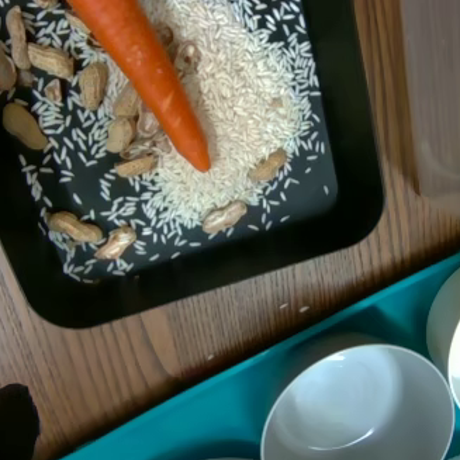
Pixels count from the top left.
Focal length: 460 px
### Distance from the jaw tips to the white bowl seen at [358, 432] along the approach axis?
I'd say 159 mm.

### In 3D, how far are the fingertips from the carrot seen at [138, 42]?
The carrot seen at [138, 42] is 173 mm away.

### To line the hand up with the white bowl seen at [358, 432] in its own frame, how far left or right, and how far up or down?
The sideways and vertical offset from the gripper's axis to the white bowl seen at [358, 432] is 73 mm right and 184 mm down.

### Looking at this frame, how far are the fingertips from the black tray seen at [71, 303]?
The black tray seen at [71, 303] is 177 mm away.

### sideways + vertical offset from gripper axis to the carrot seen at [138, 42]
In the tool frame, pointing the fingers straight at the carrot seen at [138, 42] calls for a shift of 51 mm left and 65 mm up.

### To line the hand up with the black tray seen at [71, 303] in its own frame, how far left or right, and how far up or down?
Aligning the claw with the black tray seen at [71, 303] in the gripper's own frame takes 97 mm left and 61 mm down.

